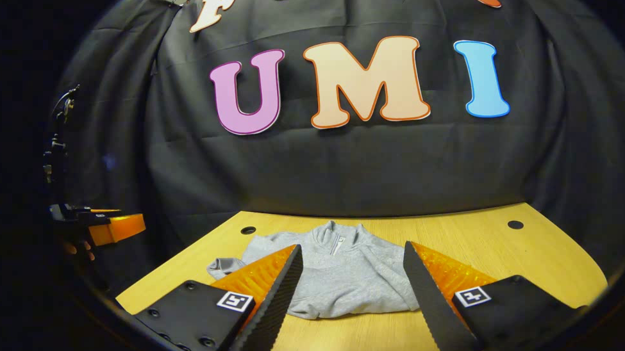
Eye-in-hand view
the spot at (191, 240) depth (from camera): 74.7 centimeters
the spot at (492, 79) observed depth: 35.9 centimeters
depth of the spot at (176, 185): 68.4 centimeters
